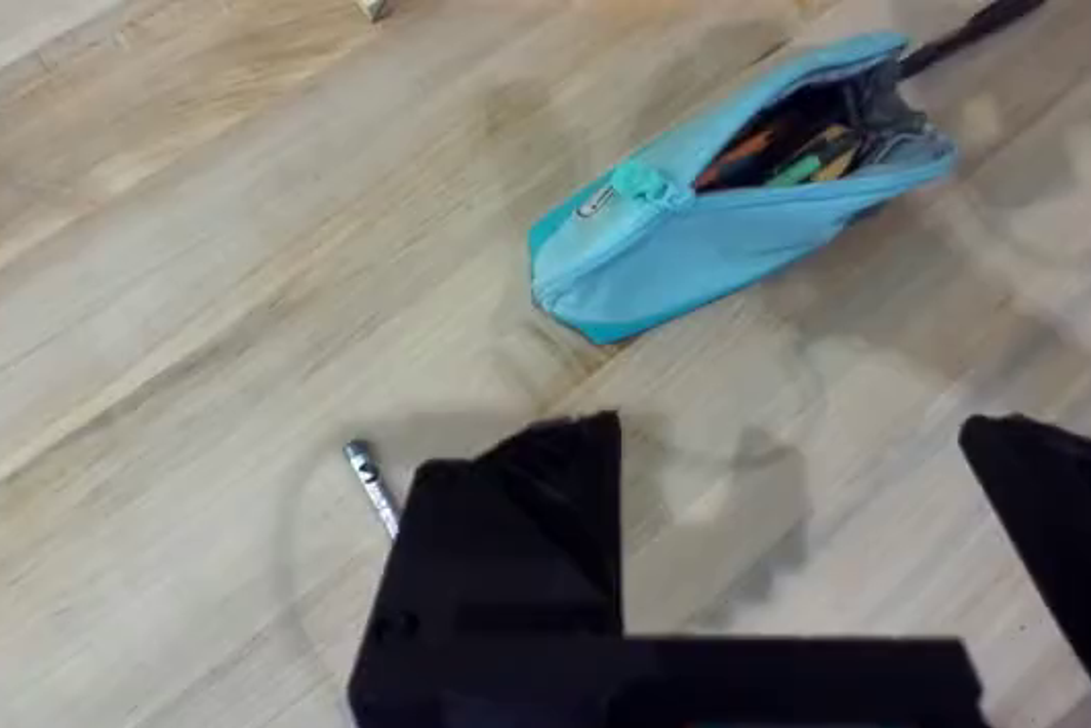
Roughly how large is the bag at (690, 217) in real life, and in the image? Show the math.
Real size ≈ 23.3 cm
Endpoints: (539, 306), (898, 96)
Size in pixels = √((898 − 539)² + (306 − 96)²) = 416 px
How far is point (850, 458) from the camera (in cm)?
43.1
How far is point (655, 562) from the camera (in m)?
0.407
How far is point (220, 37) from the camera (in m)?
0.411
